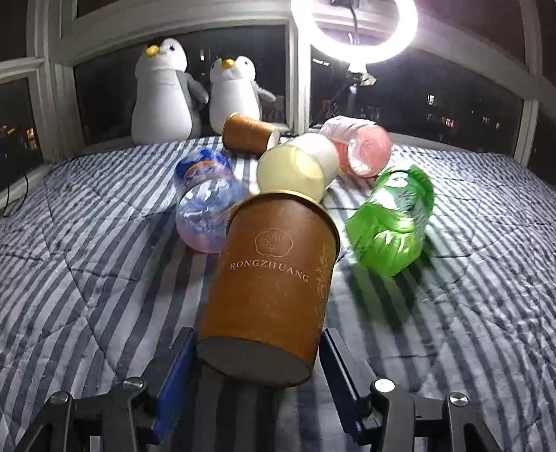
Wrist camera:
> Point to a brown paper cup, then give the depth in cm.
x=273, y=284, 9.8 cm
> Less than 7 cm from the camera: is that where the surface at x=73, y=320 is?
Nope
> Which has the lower depth value, the surface at x=256, y=186 or the surface at x=239, y=437? Tell me briefly.
The surface at x=239, y=437, it seems.
> Can you see a cream cup?
Yep
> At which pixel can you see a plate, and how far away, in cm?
I can't tell, because I don't see any plate.
> Which is farther away in this picture, the surface at x=368, y=408 or the striped quilt located at x=42, y=293? Tell me briefly.
My answer is the striped quilt located at x=42, y=293.
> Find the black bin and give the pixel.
I don't see the black bin anywhere in the frame.
